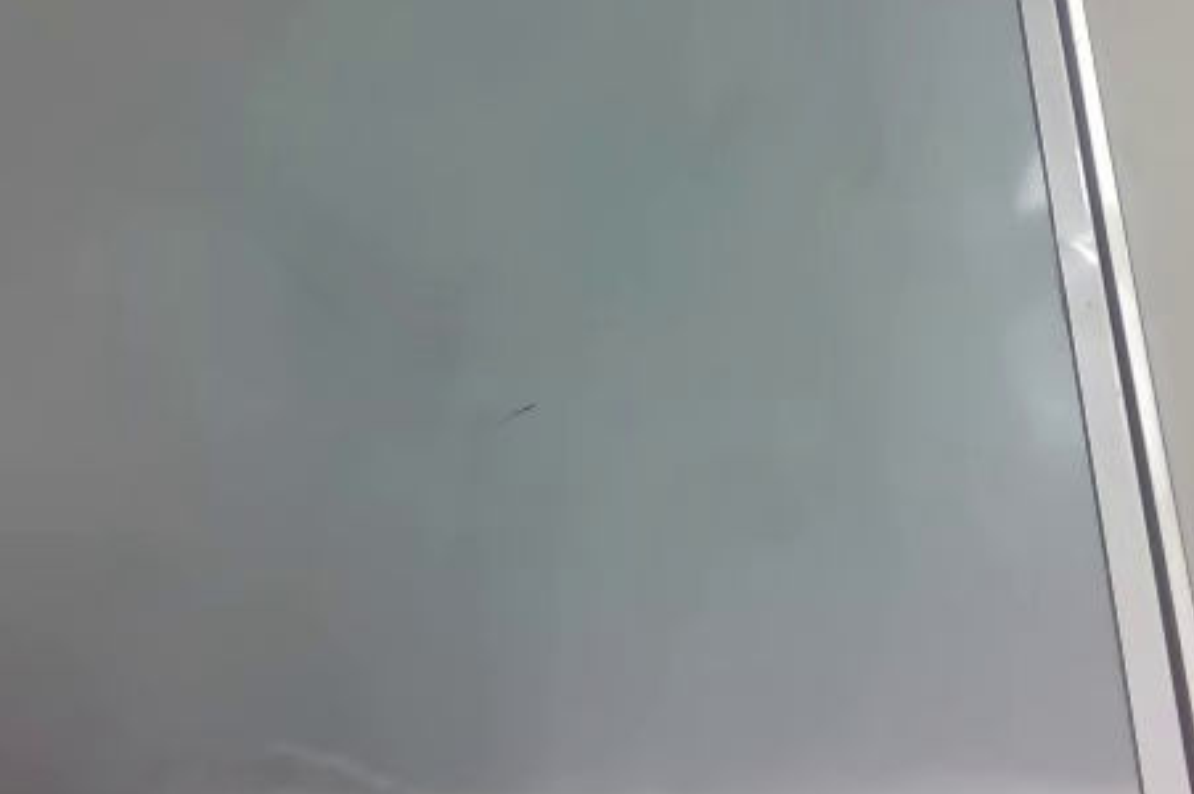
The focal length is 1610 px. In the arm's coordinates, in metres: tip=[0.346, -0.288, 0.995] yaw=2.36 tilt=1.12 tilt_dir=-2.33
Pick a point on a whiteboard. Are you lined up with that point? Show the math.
Whiteboard: at (496, 387)
Spot straight below the gripper: below the picture
Gap right in the picture: about -0.025 m
Gap up in the picture: about 0.181 m
Picture right, in the arm's axes = (cos(yaw), sin(yaw)) = (cos(2.36), sin(2.36)) = (-0.710, 0.704)
Picture up, in the arm's axes = (-sin(yaw), cos(yaw)) = (-0.704, -0.710)
Move = gap right * picture right + gap up * picture up = -0.025 * (-0.710, 0.704) + 0.181 * (-0.704, -0.710) = (-0.110, -0.146) m
Target = tip + move = (0.346, -0.288) + (-0.110, -0.146) = (0.236, -0.434) m
Length of the move = sqrt((-0.110)^2 + (-0.146)^2) = 0.183 m
Lined up (within 0.02 m)? 0.183 >= 0.02, so no
